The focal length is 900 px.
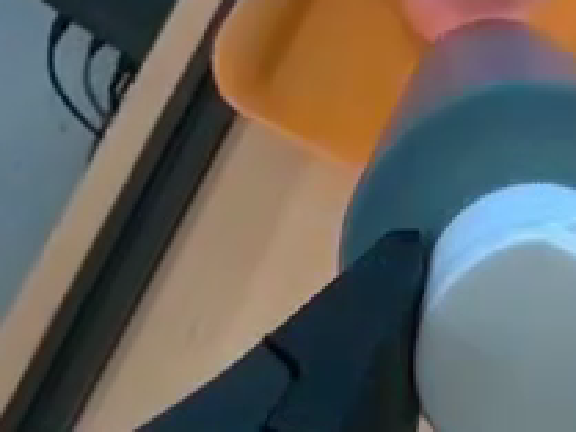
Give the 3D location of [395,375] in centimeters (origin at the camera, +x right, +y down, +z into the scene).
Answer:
(1.0, 1.4, 8.2)

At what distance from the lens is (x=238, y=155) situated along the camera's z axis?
0.325 meters

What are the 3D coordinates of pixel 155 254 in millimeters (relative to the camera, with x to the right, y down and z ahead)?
(-43, 12, 321)

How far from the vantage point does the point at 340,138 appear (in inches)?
12.63

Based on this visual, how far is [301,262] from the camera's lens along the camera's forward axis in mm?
324

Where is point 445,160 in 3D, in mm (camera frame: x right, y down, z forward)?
(19, -7, 109)

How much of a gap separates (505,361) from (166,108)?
23.9cm

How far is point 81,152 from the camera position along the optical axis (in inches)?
46.67

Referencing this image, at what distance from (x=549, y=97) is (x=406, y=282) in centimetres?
3.2

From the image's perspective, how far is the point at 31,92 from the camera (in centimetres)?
119.0

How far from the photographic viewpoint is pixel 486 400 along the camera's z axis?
88mm

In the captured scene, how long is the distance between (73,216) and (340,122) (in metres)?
0.096

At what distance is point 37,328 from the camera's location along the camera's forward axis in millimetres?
317

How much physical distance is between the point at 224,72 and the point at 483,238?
7.01 inches

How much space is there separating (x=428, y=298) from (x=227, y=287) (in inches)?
9.46

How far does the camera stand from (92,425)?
330 mm

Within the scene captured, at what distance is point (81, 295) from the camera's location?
1.028ft

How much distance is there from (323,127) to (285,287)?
0.190ft
